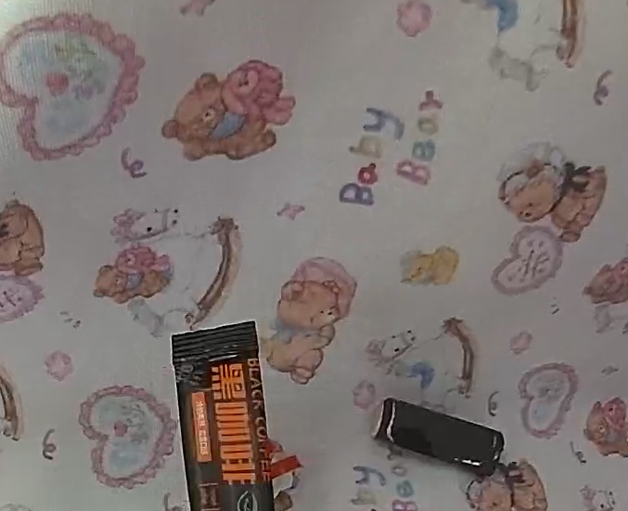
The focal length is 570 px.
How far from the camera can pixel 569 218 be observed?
0.170m

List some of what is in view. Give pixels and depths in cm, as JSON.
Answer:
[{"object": "black coffee sachet", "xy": [226, 468], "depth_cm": 11.6}, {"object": "bear-print cloth", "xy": [515, 58], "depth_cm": 14.1}]

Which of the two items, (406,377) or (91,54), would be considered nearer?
(91,54)

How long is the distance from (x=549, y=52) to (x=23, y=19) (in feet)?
0.411

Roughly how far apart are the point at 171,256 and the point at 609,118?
0.448 ft

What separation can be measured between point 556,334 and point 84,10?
186 millimetres

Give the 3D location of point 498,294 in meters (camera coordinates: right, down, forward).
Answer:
(0.063, 0.011, 0.187)

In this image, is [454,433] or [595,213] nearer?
[595,213]

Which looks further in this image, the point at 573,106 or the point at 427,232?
the point at 427,232

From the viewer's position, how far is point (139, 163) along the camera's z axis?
0.136m

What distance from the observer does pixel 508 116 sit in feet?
0.492

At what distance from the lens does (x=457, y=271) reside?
0.180m

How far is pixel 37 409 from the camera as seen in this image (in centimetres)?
17.1

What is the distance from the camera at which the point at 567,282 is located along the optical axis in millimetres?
187

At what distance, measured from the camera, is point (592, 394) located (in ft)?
0.742

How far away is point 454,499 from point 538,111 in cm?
13.2

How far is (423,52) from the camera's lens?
0.462 feet

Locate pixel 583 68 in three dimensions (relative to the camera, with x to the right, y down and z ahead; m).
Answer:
(0.074, -0.055, 0.140)
